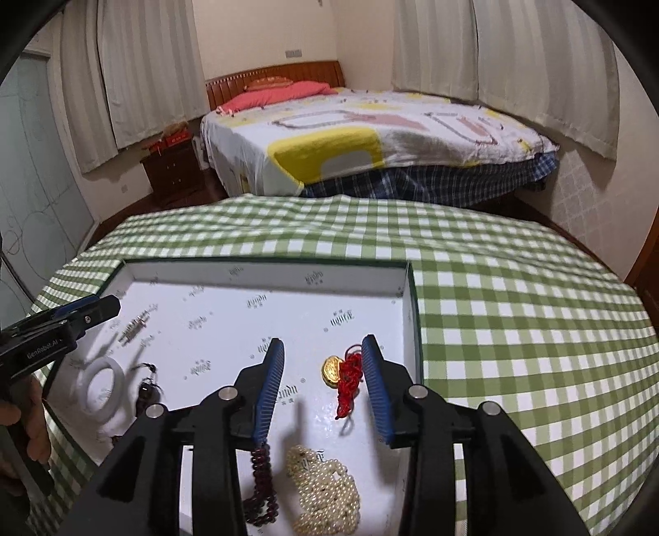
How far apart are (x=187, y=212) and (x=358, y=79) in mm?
2446

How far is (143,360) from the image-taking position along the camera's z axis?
181mm

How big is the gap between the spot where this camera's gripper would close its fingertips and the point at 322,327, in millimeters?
61

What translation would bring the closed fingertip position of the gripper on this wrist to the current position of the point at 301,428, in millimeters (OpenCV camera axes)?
(-13, 53, 9)

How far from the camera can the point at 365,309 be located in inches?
7.77

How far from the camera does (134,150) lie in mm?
1562

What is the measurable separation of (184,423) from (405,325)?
154mm

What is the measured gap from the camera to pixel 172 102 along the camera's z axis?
1.464 metres

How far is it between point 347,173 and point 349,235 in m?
0.229

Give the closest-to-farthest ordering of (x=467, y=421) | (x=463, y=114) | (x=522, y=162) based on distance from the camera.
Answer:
(x=467, y=421) < (x=522, y=162) < (x=463, y=114)

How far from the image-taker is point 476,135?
59.2 centimetres

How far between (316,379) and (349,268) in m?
0.087

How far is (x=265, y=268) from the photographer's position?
0.213 m

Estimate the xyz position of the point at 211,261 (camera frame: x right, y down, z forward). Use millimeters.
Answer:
(-103, -20, 221)

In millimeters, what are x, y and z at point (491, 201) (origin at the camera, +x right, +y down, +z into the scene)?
(614, -294, 725)

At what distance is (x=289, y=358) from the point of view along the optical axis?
0.574ft

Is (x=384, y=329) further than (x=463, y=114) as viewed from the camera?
No

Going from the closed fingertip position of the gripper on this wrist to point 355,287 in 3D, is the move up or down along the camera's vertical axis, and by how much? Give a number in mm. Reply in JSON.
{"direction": "up", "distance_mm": 32}

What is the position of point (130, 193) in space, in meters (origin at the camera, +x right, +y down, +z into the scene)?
(-1.821, -0.856, 1.799)

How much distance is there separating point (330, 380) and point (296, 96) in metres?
2.038

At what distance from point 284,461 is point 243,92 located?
2.519 m

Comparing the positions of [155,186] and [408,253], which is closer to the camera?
[408,253]

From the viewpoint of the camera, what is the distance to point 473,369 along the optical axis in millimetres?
149

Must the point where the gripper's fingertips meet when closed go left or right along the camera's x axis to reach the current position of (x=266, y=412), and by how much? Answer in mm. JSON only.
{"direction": "left", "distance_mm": 21}

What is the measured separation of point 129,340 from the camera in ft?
0.649

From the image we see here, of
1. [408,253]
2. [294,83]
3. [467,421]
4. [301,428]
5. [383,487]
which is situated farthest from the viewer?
[294,83]
